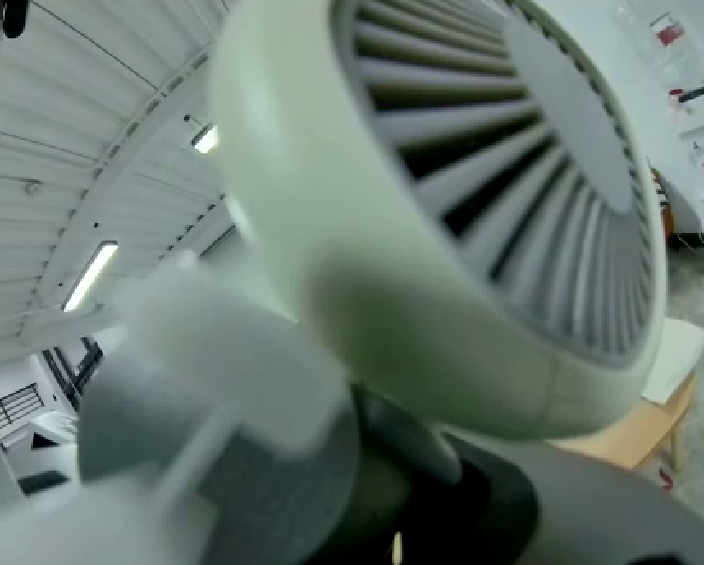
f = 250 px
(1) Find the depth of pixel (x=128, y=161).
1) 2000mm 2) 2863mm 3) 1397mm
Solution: 3
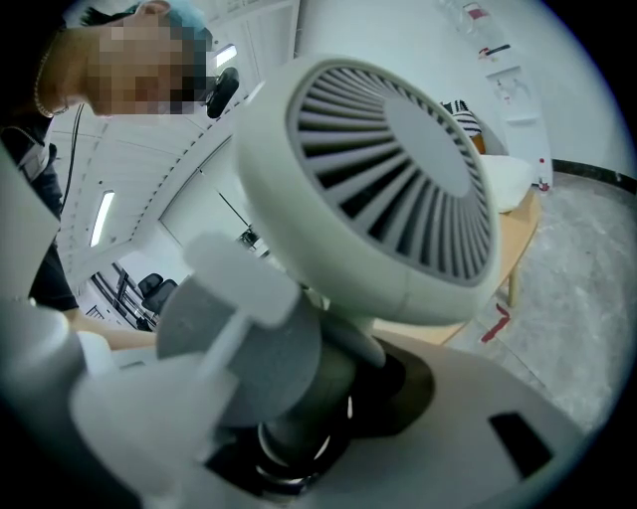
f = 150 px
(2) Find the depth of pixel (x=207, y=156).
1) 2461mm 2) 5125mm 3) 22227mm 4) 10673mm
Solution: 1
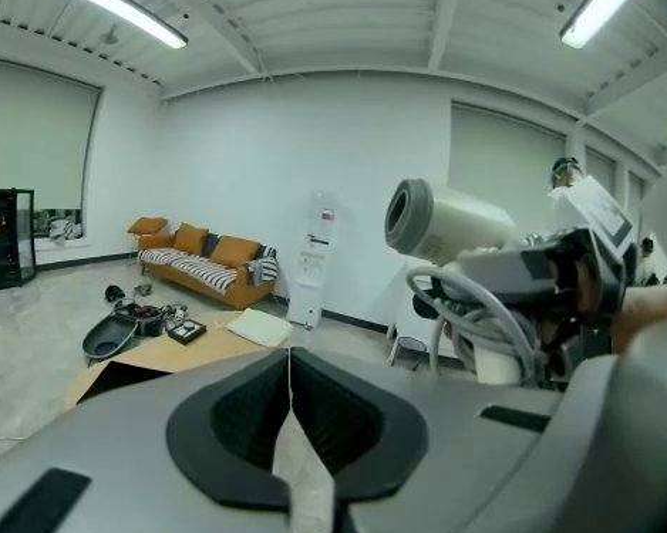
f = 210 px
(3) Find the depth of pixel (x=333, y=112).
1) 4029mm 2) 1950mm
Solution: 2
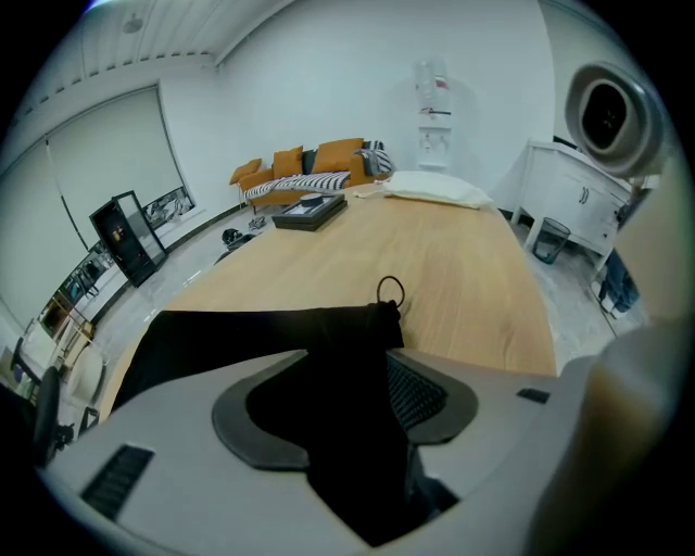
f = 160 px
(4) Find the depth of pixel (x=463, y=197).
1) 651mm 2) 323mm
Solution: 2
